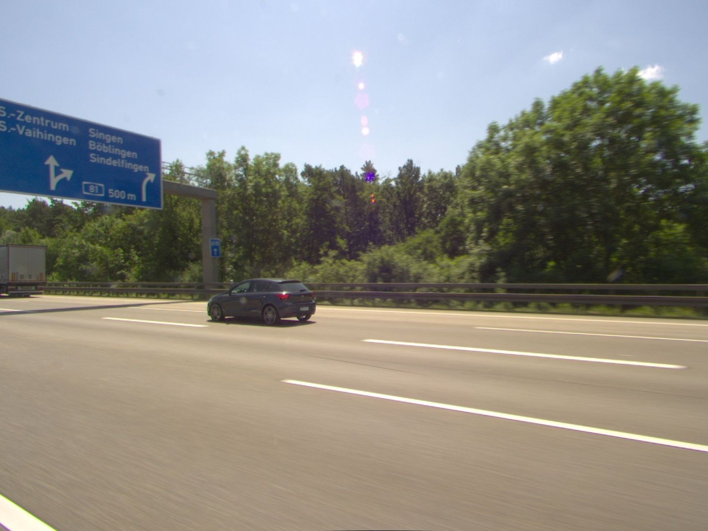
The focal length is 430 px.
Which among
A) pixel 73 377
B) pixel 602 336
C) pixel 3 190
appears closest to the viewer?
pixel 73 377

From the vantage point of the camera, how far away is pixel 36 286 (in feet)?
112

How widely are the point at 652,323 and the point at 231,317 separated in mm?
14237

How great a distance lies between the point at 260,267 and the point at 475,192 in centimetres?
1948

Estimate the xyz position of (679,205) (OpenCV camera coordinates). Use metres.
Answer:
(16.30, -2.88, 20.94)

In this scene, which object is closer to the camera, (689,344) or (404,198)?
(689,344)

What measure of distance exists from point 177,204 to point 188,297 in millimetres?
16543

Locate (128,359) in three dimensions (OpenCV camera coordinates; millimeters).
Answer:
(-4106, 1649, 8129)

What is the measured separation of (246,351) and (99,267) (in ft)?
146

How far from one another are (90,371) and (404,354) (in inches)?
208

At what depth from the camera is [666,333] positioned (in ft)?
35.3

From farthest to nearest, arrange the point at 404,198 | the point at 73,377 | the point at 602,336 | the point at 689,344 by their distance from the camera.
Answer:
the point at 404,198
the point at 602,336
the point at 689,344
the point at 73,377

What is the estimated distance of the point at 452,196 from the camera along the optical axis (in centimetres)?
5245

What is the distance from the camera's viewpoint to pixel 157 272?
4527 centimetres

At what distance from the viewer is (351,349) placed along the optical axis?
29.2ft

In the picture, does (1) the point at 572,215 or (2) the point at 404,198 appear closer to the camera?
(1) the point at 572,215

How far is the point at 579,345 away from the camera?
9076mm

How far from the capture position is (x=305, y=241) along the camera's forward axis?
127 ft

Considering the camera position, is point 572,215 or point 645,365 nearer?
point 645,365

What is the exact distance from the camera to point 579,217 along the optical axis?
779 inches

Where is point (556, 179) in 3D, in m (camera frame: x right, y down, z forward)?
(10.00, -4.07, 20.94)

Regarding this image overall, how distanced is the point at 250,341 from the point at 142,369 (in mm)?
3101

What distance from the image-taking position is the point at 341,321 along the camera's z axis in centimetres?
1451
